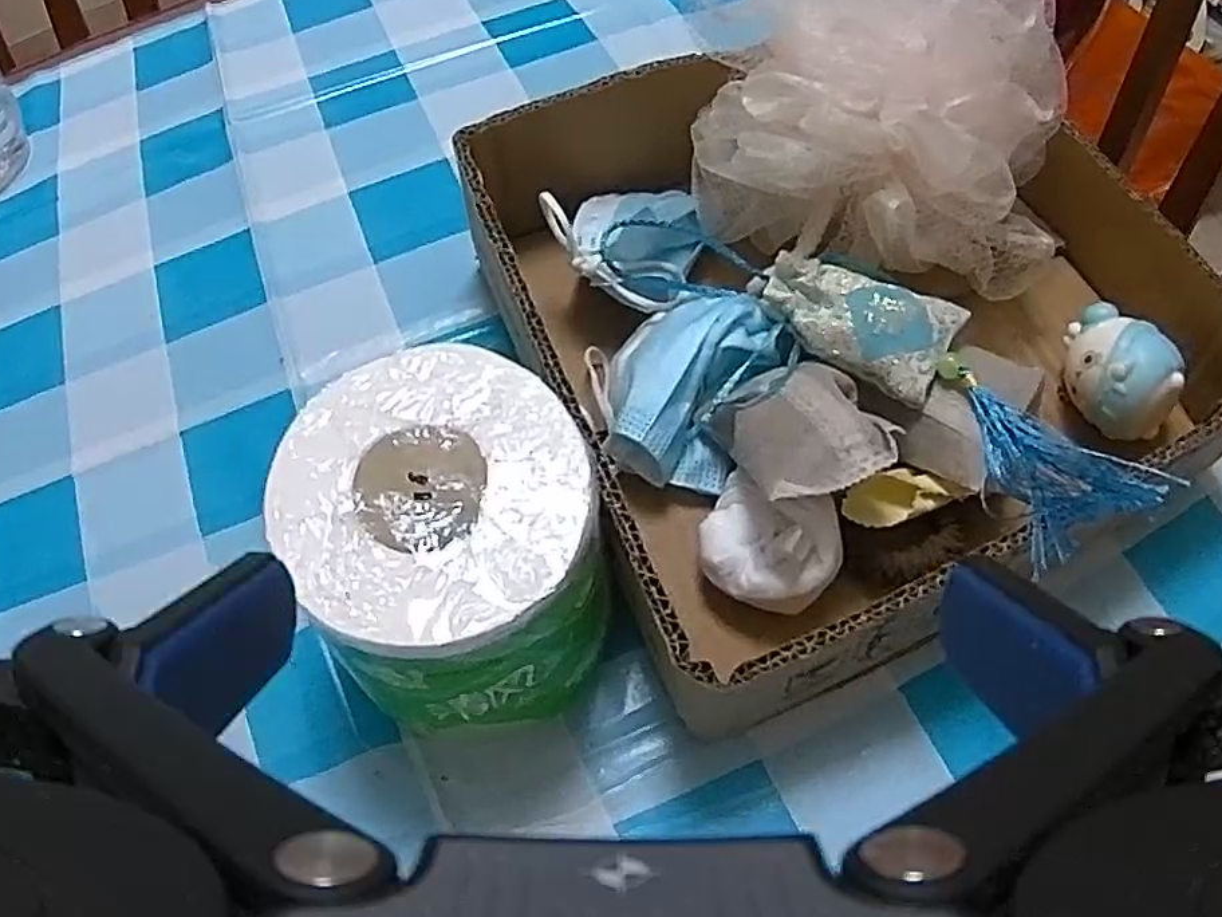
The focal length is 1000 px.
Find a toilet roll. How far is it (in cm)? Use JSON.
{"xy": [438, 500], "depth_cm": 27.4}
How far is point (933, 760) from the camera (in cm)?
30.9
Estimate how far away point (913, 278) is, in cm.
40.1
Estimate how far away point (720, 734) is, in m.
0.313
